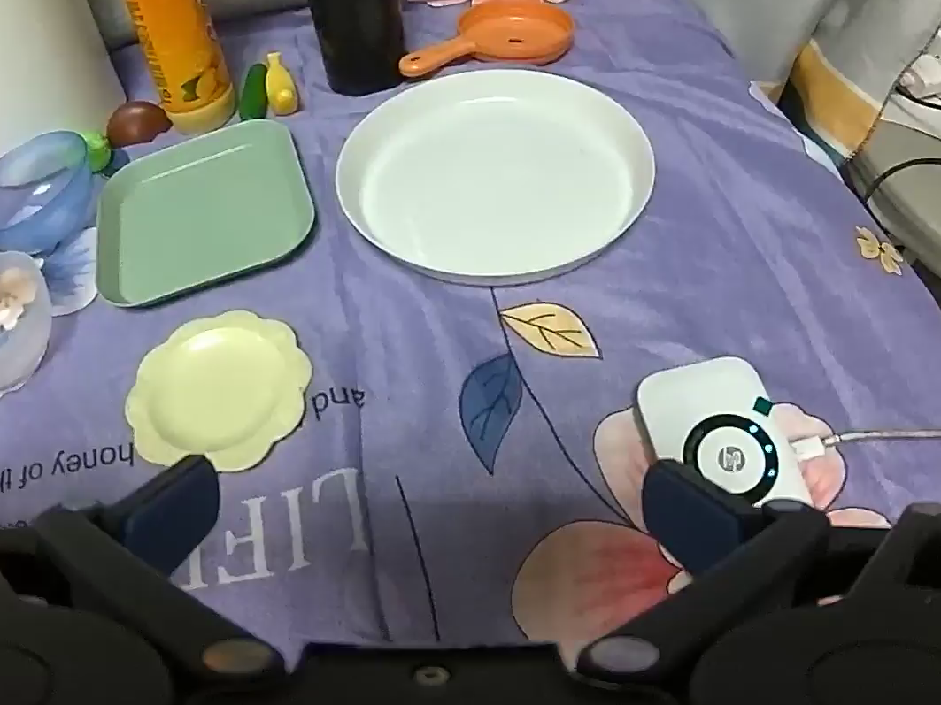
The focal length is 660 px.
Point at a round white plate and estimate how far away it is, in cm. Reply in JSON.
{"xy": [499, 173], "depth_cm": 39.3}
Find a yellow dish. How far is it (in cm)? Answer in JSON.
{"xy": [219, 393], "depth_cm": 31.1}
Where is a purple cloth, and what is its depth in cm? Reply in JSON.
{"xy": [376, 524], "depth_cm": 26.5}
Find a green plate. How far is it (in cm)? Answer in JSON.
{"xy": [219, 205], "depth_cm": 40.4}
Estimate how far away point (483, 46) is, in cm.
46.0
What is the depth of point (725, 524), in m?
0.093
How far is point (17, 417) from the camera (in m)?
0.315
